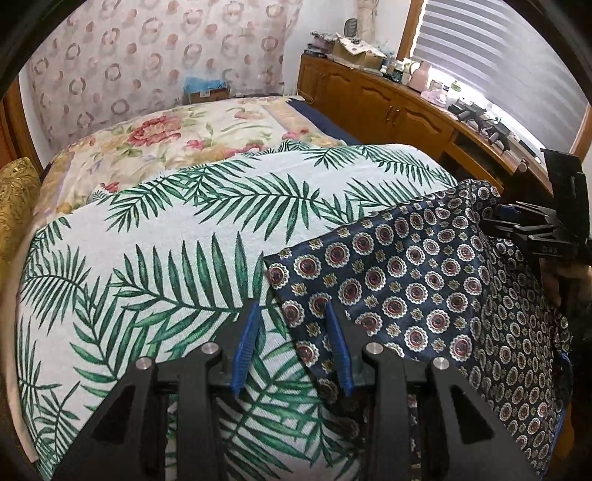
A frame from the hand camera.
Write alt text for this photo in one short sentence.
Black grippers with blue tips reach toward a dark patterned cloth on a bed with a green leaf print.

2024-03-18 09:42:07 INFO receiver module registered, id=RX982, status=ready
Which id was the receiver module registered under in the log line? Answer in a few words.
RX982

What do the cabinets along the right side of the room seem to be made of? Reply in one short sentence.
The cabinets seem to be made of brown wood.

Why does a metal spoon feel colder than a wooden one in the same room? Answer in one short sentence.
Metal conducts heat away from your hand faster than wood does.

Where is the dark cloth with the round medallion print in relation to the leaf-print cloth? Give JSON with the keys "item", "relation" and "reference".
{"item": "dark medallion-print cloth", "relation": "on", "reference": "leaf-print cloth"}

Is the palm-leaf sheet at (156, 280) more distant from the camera than 9.4 centimetres? (Y/N)
Y

